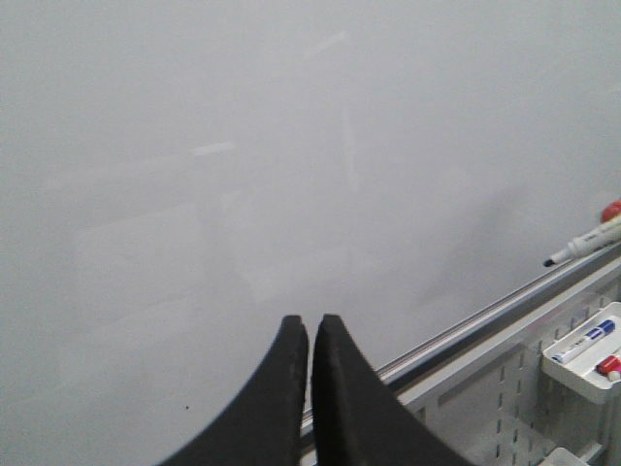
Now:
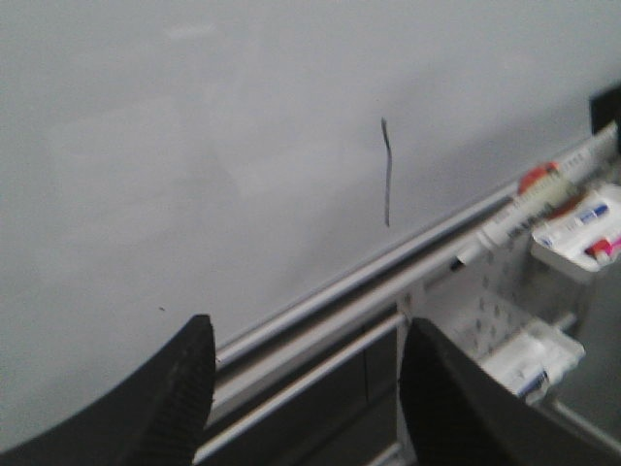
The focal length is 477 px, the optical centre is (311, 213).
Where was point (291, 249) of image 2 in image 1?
hidden
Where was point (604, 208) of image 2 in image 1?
[611, 324]
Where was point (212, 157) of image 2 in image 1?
[232, 263]
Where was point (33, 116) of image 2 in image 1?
[86, 224]
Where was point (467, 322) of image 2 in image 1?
[486, 447]
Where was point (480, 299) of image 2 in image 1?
[498, 421]
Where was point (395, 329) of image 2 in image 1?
hidden
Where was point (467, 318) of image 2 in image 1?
[485, 442]
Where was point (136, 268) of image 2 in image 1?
[156, 368]
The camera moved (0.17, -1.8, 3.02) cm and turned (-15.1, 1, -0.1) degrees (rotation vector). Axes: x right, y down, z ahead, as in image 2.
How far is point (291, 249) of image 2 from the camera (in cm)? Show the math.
In image 1: hidden, so can't triangulate
Depth ~ 36.3 cm
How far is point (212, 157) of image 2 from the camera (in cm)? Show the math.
In image 1: (232, 263)
Lens distortion: small
Without the rotation = (232, 263) rotated by (15.1, -1, 0.1) degrees = (223, 136)
Shift in y = 136 - 157 = -21 px
Pixels from centre = 136 - 213 = -77 px
Depth = (focal length * move down - pixels from centre * move ahead) / shift = (477 * (-1.8) - (-77) * 3.02) / (-21) = (-858.6 - (-232.54)) / (-21) = -626.06 / (-21) = 29.8 cm
